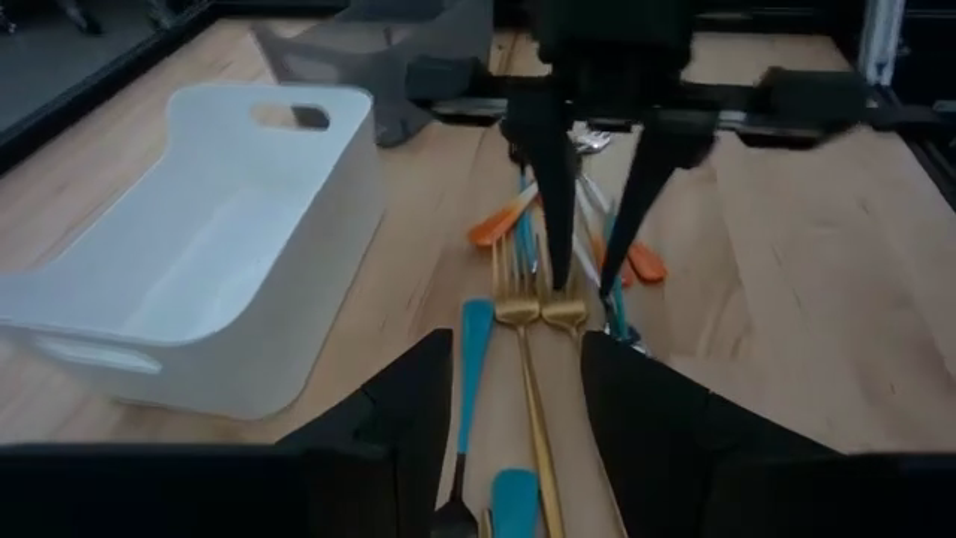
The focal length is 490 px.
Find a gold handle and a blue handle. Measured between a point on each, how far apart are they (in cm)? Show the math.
Gold handle: at (535, 410), depth ≈ 24.0 cm
Blue handle: at (516, 480), depth ≈ 21.6 cm
Offset in the image plane ≈ 2.7 cm
Depth offset = 24.0 - 21.6 = 2.4 cm
Straight-line distance = √(offset in the image plane² + depth offset²) = √(2.7² + 2.4²) = 3.6 cm
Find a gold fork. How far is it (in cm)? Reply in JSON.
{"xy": [513, 278], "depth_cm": 29.9}
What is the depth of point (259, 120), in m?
0.340
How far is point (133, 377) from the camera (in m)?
0.220
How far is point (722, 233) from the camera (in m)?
0.320
